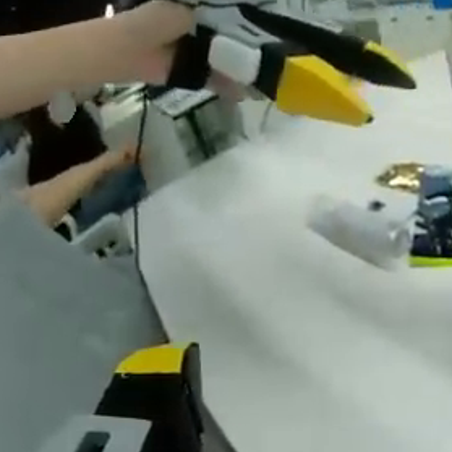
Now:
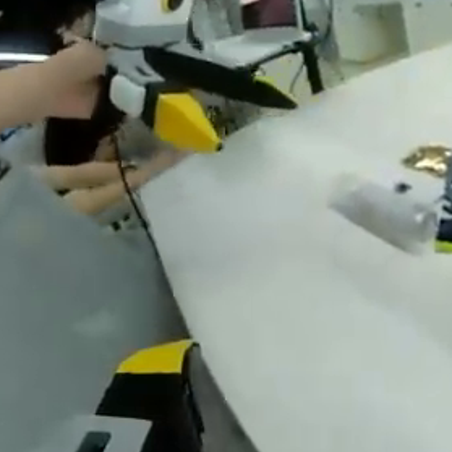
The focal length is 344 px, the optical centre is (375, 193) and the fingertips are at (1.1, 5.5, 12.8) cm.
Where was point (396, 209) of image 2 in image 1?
[370, 227]
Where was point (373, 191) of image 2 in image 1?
[348, 211]
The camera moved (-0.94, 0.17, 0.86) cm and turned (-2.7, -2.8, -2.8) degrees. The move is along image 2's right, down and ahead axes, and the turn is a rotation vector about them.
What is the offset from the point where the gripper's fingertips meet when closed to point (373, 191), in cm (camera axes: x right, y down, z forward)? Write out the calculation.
Match in image 1: (348, 211)
Lens distortion: small
Without the rotation = (348, 211) rotated by (2.7, 2.8, 2.8) degrees = (364, 194)
Shift in x = 364 - 373 = -9 px, too small to triangulate
Estimated depth ~ 33.2 cm
Right of the camera = (x - centre x) * depth / focal length = (373 - 375) * 33.2 / 344 = -0.2 cm
Down from the camera = (y - centre y) * depth / focal length = (191 - 193) * 33.2 / 344 = -0.2 cm
From the fingertips = (right, down, depth) - fingertips = (-0.2, -0.2, 33.2) - (1.1, 5.5, 12.8) = (-1.3, -5.7, 20.4) cm
Would the fingertips close on that exact spot? no
